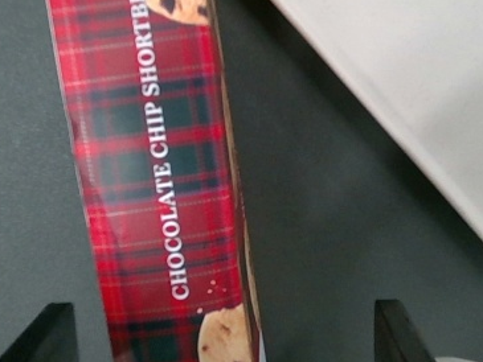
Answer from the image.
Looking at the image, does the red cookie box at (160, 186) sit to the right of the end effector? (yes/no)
No.
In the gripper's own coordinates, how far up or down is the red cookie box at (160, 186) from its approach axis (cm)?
up 4.5
